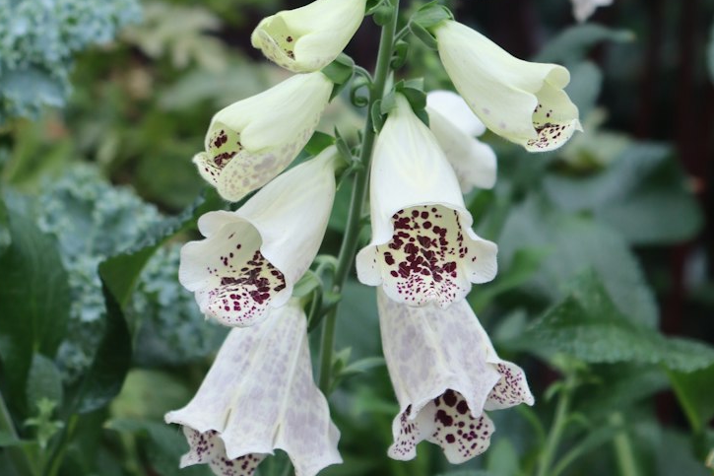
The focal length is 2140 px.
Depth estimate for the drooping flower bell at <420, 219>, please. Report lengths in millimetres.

524 millimetres or so.

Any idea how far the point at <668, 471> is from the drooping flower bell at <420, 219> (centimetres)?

About 29.5 centimetres, straight-line.

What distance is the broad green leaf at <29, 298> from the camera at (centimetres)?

Its depth is about 63.3 centimetres.

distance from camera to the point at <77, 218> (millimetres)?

It's about 711 millimetres away.

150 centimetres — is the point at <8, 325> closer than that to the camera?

Yes

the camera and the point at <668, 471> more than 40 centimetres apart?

Yes

